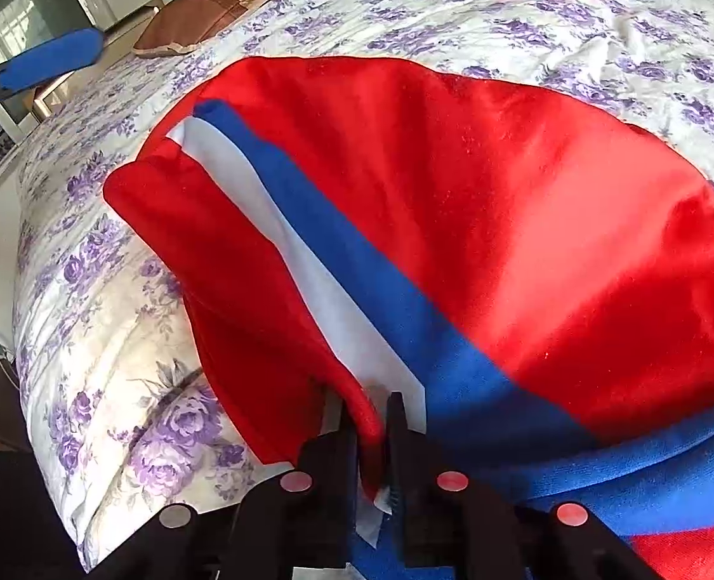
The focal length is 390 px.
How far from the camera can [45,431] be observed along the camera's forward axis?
0.487 ft

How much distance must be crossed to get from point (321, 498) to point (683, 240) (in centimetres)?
15.2

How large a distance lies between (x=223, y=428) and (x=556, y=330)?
121mm

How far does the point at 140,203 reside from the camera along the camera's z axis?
0.133 m

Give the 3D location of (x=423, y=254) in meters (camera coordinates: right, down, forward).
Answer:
(0.022, -0.012, 0.128)

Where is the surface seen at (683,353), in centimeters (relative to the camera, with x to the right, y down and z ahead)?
(10.7, 1.9, 9.4)

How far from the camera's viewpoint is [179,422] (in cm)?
13.2

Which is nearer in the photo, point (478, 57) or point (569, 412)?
point (569, 412)

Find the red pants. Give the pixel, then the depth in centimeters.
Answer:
(527, 206), 11.8 centimeters

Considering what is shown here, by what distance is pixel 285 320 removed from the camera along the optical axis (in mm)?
122

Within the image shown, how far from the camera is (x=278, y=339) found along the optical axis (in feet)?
0.396

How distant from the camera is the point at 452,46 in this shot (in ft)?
0.764

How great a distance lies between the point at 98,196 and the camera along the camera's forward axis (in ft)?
0.908

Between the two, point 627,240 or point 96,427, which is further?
point 96,427

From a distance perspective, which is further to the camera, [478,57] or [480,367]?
[478,57]

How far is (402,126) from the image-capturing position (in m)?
0.142

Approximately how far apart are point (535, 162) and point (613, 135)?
0.133ft

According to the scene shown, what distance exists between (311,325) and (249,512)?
69 mm
